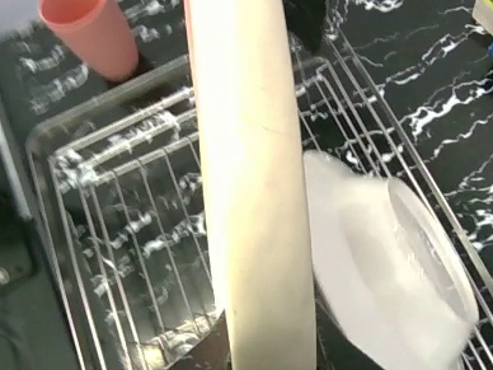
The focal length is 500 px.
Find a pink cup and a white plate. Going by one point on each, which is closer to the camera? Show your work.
Pink cup: at (92, 22), depth ~ 51.1 cm
White plate: at (389, 266), depth ~ 29.0 cm
Depths: 29.0 < 51.1
Closer: white plate
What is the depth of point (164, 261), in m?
0.52
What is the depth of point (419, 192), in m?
0.50
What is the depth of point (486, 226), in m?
0.48
